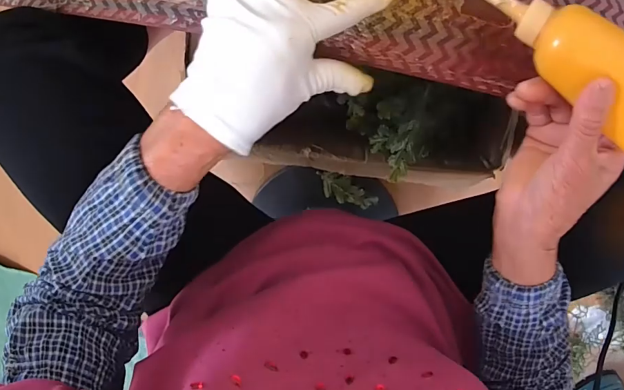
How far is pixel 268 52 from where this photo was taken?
0.783 ft

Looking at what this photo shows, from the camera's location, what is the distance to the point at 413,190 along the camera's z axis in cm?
80.6

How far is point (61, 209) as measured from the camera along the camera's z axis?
33.4cm

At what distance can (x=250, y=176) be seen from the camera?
0.807 metres

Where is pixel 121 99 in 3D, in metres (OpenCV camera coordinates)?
(-0.181, -0.084, 0.365)

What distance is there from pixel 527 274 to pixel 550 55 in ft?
0.495

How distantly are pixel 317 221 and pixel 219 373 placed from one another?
0.589 feet

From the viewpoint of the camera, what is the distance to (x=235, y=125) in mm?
246

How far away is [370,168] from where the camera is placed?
56.2 centimetres

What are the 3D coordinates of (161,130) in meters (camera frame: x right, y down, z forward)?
(-0.094, -0.038, 0.252)

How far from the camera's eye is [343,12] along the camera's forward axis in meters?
0.260

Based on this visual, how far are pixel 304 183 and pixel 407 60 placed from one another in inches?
19.98

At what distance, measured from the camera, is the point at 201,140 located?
24.6cm

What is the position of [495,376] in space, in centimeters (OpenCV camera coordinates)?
(16.0, 17.0, 33.4)

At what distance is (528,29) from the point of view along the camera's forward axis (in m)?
0.219
